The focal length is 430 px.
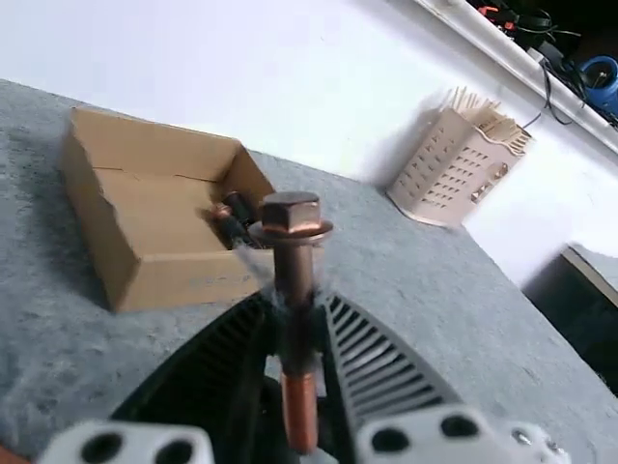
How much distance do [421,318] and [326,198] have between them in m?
0.194

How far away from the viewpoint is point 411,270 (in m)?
0.528

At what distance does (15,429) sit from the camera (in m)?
0.193

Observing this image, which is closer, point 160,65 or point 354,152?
point 160,65

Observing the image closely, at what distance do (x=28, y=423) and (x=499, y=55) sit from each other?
62.6cm

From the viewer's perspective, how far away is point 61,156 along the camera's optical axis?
12.96 inches

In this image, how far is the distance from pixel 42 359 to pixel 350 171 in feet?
1.620

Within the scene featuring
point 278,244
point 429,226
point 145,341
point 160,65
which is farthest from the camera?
point 429,226

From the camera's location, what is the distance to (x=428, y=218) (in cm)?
67.2

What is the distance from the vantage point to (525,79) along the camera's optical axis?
627mm

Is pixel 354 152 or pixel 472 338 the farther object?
pixel 354 152

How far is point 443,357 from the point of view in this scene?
419mm

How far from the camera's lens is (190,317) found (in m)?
0.294

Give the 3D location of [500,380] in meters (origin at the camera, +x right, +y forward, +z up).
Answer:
(0.193, 0.441, -0.149)

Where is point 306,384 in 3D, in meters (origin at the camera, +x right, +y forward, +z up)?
(-0.001, 0.115, -0.040)

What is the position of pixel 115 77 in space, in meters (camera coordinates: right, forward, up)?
(-0.189, 0.427, 0.150)

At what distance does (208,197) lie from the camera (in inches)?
16.25

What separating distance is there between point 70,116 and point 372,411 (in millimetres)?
317

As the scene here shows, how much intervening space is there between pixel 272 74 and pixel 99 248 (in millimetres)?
301

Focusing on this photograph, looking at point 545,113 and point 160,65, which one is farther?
point 545,113

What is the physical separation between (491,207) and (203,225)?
667mm

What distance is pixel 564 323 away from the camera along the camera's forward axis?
1.226 meters

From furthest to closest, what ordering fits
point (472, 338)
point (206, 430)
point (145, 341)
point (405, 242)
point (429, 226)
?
point (429, 226) > point (405, 242) > point (472, 338) > point (145, 341) > point (206, 430)
